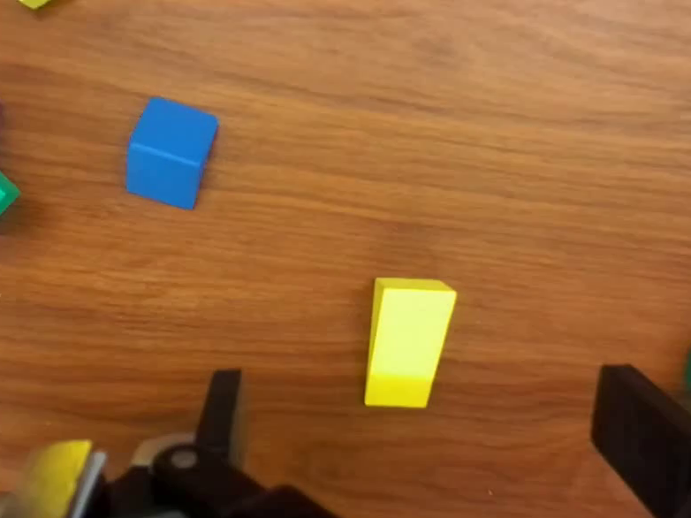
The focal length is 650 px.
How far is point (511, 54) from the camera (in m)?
0.269
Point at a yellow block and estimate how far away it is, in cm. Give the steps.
Position in the image: (413, 306)
Endpoints: (404, 407), (416, 279)
Size in pixels = sqrt((416 - 404)**2 + (407 - 279)**2) = 129 px
Actual size ~ 5.7 cm
Distance = focal length * actual size / size in pixels = 650 * 5.7 / 129 = 28.7 cm
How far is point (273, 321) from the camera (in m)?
0.296
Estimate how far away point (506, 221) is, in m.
0.286
